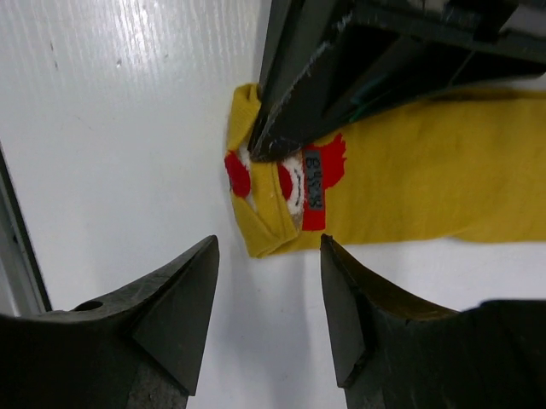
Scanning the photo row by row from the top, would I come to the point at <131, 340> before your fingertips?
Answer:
no
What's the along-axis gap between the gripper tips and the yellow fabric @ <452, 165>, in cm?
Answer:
5 centimeters
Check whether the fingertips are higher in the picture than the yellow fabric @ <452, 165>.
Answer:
no
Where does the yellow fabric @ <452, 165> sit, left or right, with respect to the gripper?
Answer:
right
